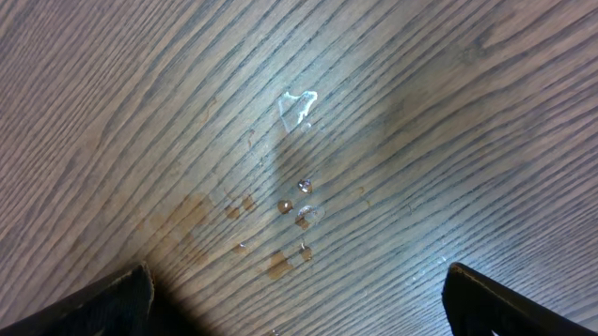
lens-to-pixel <522, 260> distance	181 millimetres
pixel <221, 101>–pixel <522, 260> distance	205 millimetres
pixel <473, 264> camera depth	187 millimetres
pixel <589, 143> observed depth	162 millimetres
sensor-to-pixel <156, 170> distance	207 millimetres
which nearer pixel <201, 282> vs pixel <379, 51>	pixel <379, 51>
measured depth of pixel <221, 101>	189 millimetres
3D dist pixel <379, 51> to pixel <473, 264>	140 millimetres
